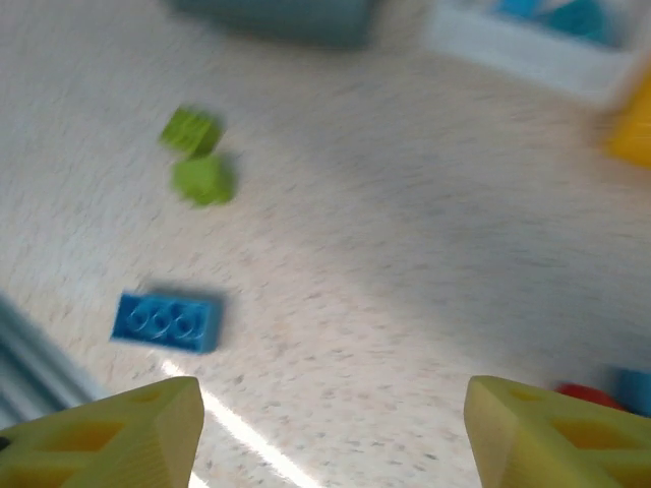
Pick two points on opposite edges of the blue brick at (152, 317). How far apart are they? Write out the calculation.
Real span ≈ 6.7 cm
Edges: (116, 313), (220, 326)
Apparent span = sqrt((220 - 116)^2 + (326 - 313)^2) = 105 px
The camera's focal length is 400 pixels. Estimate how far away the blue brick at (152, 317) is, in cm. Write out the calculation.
Depth = focal length * real span / apparent span = 400 * 6.7 / 105 = 25.5 cm
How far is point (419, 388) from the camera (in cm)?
23.5
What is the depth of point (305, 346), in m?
0.25
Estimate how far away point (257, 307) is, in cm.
26.3
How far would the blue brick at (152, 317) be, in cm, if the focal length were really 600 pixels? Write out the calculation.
Depth = focal length * real span / apparent span = 600 * 6.7 / 105 = 38.3 cm
